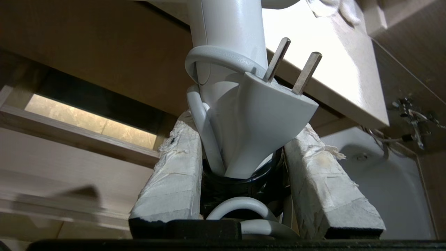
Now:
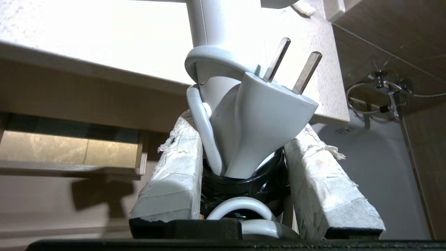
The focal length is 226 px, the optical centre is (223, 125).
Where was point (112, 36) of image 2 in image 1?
out of view
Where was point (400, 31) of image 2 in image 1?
[435, 57]
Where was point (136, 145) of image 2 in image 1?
[154, 136]
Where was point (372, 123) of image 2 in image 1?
[390, 154]
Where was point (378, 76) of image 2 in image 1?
[403, 104]
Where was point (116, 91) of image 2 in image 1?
[172, 51]
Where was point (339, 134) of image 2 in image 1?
[356, 160]
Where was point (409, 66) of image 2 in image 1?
[435, 98]
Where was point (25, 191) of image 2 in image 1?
[38, 155]
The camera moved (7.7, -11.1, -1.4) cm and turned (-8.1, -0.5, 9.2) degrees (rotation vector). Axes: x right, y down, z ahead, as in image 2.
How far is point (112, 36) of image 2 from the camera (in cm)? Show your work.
Match in image 1: out of view, so can't triangulate
Depth by eye ≈ 32.8 cm
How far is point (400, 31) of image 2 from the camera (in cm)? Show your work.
Match in image 1: (435, 57)
Lens distortion: small
With the camera's turn undone = (435, 57) rotated by (8.1, 0.5, -9.2) degrees = (436, -17)
Parallax in y = -17 − 31 = -48 px
Pixels from centre = -17 − 125 = -142 px
Depth = (focal length × move down − pixels from centre × move ahead) ÷ parallax = (226 × (-11.1) − (-142) × (-1.4)) ÷ (-48) = (-2508.6 − 198.8) ÷ (-48) = -2707.4 ÷ (-48) = 56.4 cm
